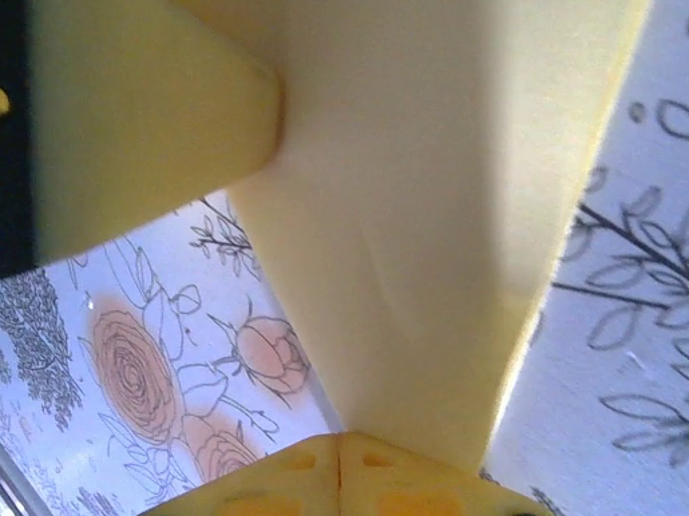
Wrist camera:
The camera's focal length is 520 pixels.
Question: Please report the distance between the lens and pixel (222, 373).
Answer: ~11 cm.

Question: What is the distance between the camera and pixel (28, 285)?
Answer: ~17 cm.

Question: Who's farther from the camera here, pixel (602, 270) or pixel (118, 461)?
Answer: Pixel (118, 461).

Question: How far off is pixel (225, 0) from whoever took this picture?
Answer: ~8 cm.

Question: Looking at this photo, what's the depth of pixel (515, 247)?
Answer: ~7 cm.

